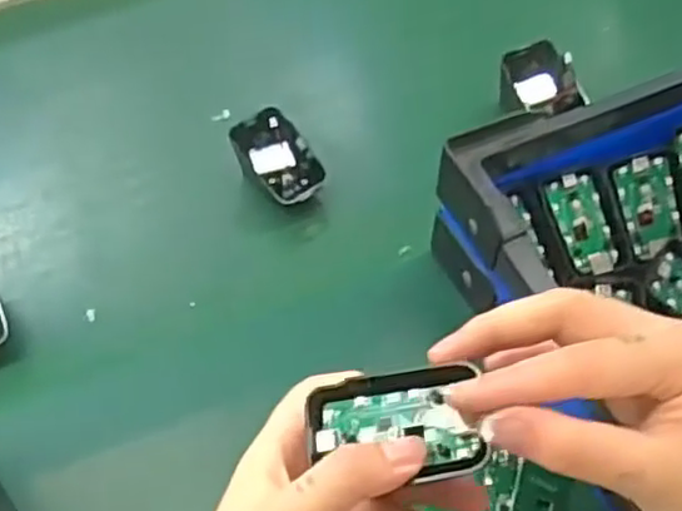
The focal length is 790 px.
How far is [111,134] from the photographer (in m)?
0.640

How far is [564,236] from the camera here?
1.649 ft

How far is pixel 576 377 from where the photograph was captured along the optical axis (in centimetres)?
26.6

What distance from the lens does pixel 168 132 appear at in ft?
2.081

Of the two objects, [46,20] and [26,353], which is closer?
[26,353]

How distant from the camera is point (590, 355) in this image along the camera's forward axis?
0.268 metres

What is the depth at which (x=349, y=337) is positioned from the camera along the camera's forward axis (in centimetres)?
49.3

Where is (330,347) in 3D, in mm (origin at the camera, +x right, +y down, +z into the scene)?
(-7, 59, 491)

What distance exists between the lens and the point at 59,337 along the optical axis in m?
0.514

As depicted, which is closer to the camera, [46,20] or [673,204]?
[673,204]

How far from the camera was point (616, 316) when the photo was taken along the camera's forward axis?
0.285m

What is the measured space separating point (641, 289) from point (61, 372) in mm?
359

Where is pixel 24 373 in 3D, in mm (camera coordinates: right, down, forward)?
(-208, 78, 501)

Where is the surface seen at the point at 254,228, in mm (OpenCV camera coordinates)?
(-62, -16, 565)

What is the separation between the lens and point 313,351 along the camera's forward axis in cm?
49.1

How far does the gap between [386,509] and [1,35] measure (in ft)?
1.868

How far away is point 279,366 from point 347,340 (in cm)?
4.5

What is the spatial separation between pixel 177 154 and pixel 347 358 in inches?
9.03

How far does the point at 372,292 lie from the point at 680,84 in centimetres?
22.3

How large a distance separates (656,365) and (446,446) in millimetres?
75
